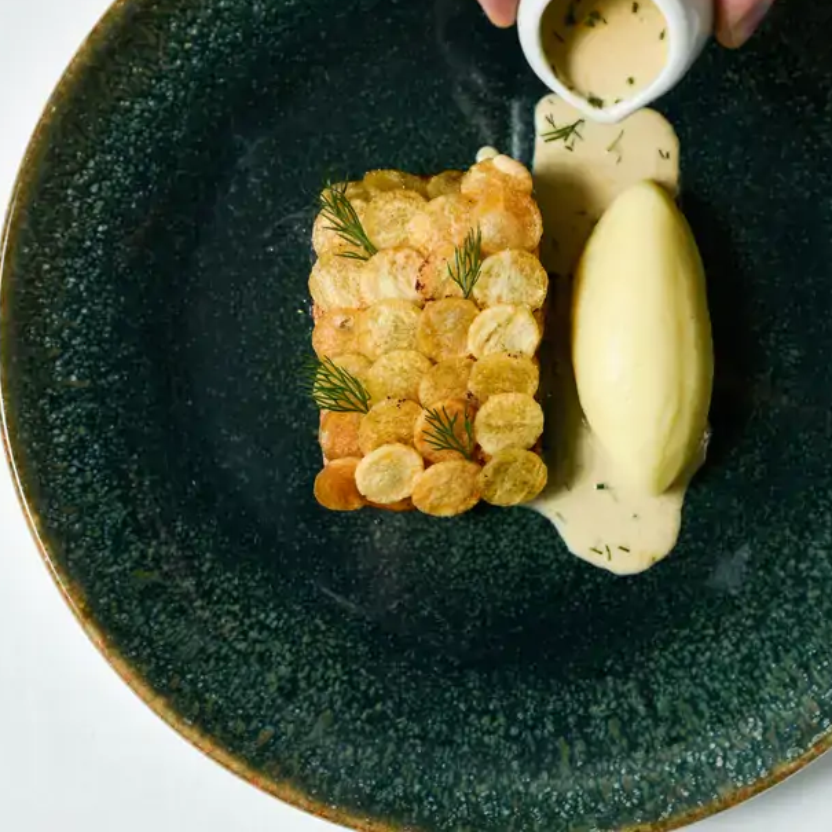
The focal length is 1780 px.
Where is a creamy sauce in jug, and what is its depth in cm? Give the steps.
Pixel: (605, 40)
Edges: (546, 7), (660, 72)
Apparent size = sqrt((660 - 546)^2 + (72 - 7)^2) = 131 px
Physical size ≈ 3.2 cm
Distance from the camera = focal length * physical size / apparent size = 1780 * 3.2 / 131 = 43.5 cm
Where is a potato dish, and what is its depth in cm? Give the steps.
Pixel: (428, 340)
Edges: (422, 510), (436, 175)
Apparent size = sqrt((436 - 422)^2 + (510 - 175)^2) = 335 px
Physical size ≈ 9.0 cm
Distance from the camera = focal length * physical size / apparent size = 1780 * 9.0 / 335 = 47.8 cm
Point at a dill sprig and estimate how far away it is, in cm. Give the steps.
Pixel: (345, 222)
Edges: (326, 187), (366, 260)
Apparent size = sqrt((366 - 326)^2 + (260 - 187)^2) = 83 px
Physical size ≈ 2.2 cm
Distance from the camera = focal length * physical size / apparent size = 1780 * 2.2 / 83 = 47.2 cm
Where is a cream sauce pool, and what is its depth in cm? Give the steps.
Pixel: (567, 227)
Edges: (567, 103), (600, 565)
Apparent size = sqrt((600 - 567)^2 + (565 - 103)^2) = 463 px
Physical size ≈ 13.0 cm
Distance from the camera = focal length * physical size / apparent size = 1780 * 13.0 / 463 = 50.0 cm
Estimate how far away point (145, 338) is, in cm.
49.8
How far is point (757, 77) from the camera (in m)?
0.496
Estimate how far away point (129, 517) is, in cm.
49.3
